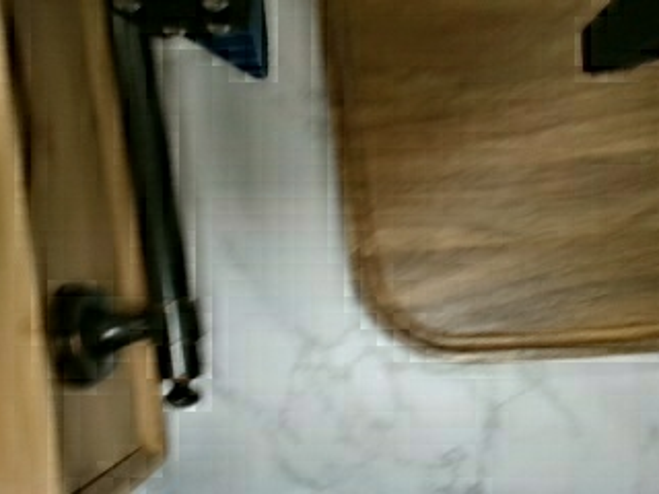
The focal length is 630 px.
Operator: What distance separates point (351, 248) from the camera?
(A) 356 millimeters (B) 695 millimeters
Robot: A
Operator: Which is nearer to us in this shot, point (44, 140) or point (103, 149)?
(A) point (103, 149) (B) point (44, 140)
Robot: B
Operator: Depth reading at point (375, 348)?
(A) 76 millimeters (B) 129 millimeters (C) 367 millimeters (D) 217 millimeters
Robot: C
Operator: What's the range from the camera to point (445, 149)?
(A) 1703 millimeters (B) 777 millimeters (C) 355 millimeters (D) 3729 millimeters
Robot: C
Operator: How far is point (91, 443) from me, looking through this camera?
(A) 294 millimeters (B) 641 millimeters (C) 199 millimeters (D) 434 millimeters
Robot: A
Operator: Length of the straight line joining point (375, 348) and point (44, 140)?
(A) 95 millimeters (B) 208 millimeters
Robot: B
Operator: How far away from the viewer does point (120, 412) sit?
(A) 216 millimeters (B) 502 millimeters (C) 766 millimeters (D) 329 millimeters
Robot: D
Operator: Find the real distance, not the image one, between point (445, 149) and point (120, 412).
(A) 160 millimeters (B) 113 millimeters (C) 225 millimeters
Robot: C
